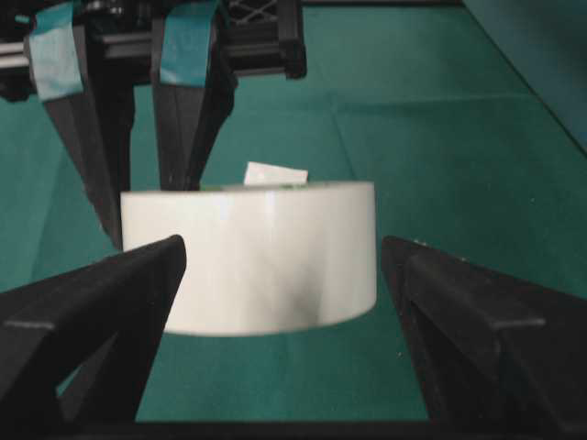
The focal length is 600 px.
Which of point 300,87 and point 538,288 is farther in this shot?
point 300,87

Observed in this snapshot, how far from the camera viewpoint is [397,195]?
49.5 cm

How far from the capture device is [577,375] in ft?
0.256

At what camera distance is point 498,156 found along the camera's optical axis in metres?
0.542

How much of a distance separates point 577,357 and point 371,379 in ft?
0.990

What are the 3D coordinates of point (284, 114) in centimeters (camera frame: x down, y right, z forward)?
(-11.2, -0.5, 58.3)

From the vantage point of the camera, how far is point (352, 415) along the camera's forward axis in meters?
0.352

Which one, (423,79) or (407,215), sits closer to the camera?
(407,215)

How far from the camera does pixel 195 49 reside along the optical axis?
209 mm

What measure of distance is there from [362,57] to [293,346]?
407mm

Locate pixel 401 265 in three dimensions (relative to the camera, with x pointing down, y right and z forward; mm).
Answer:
(8, 26, 137)

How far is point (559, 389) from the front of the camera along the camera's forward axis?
0.077m

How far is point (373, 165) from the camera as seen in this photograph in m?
0.525

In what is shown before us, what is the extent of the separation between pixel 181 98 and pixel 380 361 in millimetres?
234

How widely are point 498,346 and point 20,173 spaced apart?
0.478 meters

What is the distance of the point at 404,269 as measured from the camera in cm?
13.5

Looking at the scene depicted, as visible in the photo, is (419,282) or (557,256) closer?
(419,282)

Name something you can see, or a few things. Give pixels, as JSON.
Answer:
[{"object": "roll", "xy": [258, 258]}]
